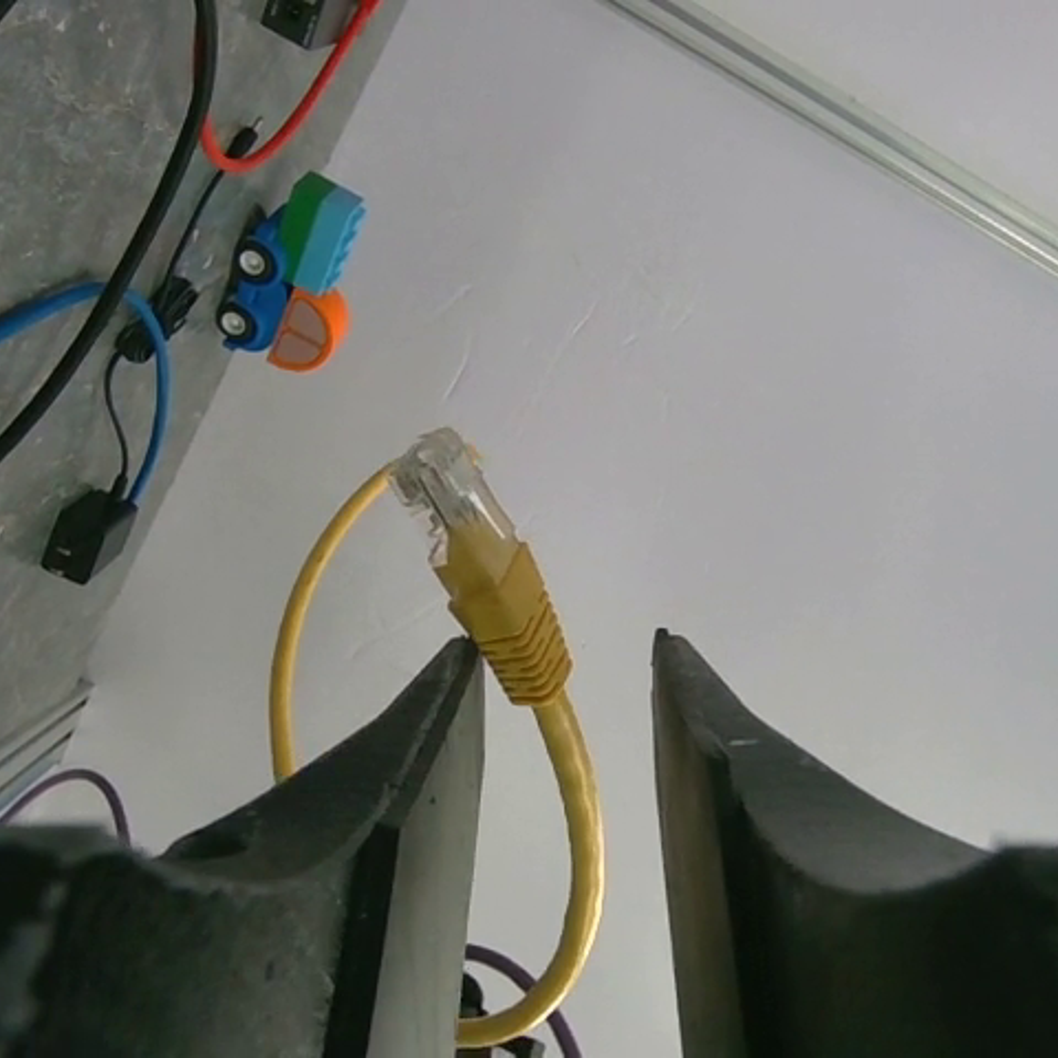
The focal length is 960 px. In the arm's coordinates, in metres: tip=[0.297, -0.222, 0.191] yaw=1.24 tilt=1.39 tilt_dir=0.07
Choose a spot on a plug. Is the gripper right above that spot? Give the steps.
Plug: at (93, 527)
Spot straight below the gripper: left of the picture
Gap right in the picture ≈ -0.232 m (as if seen from straight overhead; perspective puts the point's pixel right of the landing spot)
Gap up in the picture ≈ -0.339 m
Picture right, in the arm's axes = (cos(yaw), sin(yaw)) = (cos(1.24), sin(1.24)) = (0.325, 0.946)
Picture up, in the arm's axes = (-sin(yaw), cos(yaw)) = (-0.946, 0.325)
Move = gap right × picture right + gap up × picture up = -0.232 × (0.325, 0.946) + (-0.339) × (-0.946, 0.325) = (0.245, -0.330) m
New position = tip + move = (0.297, -0.222) + (0.245, -0.330) = (0.542, -0.552) m
Length of the move = √(0.245² + (-0.330)²) = 0.411 m
Lined up (within 0.02 m)? 0.411 ≥ 0.02, so no
